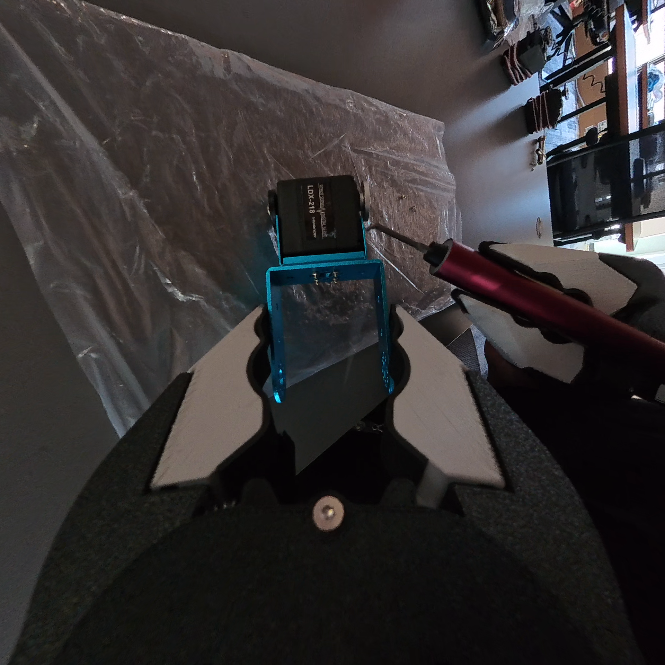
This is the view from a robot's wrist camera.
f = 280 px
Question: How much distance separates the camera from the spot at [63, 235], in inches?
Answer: 4.1 inches

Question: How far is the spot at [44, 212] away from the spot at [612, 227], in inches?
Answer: 100.0 inches

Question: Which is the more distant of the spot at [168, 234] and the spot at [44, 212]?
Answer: The spot at [168, 234]

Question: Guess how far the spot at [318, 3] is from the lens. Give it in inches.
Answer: 6.9 inches

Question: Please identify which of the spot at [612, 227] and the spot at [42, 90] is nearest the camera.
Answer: The spot at [42, 90]

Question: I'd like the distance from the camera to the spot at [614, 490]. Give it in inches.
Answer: 6.3 inches

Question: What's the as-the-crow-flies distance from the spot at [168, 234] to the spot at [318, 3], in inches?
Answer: 7.2 inches

